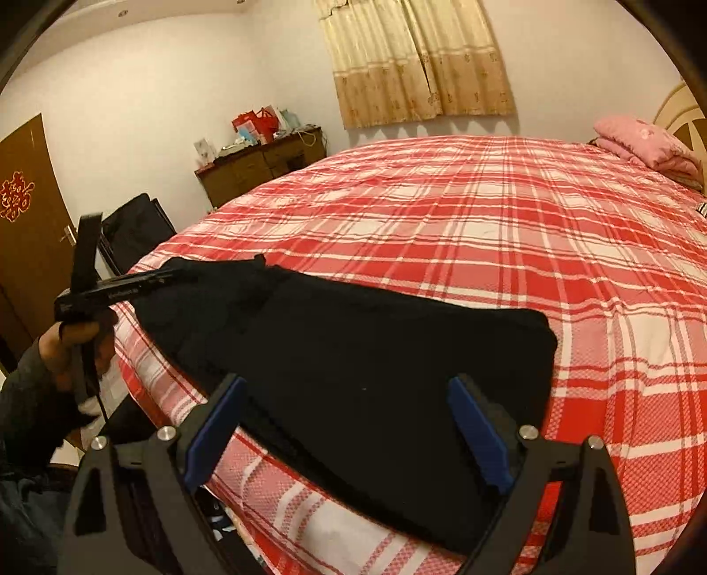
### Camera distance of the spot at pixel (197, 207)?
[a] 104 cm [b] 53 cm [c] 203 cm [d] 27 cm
[c] 203 cm

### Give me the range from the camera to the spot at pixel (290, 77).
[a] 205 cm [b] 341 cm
[a] 205 cm

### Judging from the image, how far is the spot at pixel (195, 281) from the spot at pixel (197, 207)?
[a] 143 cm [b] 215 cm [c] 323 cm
[b] 215 cm

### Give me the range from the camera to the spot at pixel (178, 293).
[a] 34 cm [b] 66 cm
[a] 34 cm

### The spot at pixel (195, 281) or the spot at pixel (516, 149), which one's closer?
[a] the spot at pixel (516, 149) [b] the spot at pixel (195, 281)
[b] the spot at pixel (195, 281)

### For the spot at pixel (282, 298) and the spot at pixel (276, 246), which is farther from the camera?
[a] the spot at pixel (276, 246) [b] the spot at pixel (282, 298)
[a] the spot at pixel (276, 246)

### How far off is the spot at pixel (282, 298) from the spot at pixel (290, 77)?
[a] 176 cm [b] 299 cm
[b] 299 cm

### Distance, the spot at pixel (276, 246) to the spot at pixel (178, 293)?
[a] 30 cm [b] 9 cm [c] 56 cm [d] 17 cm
[d] 17 cm

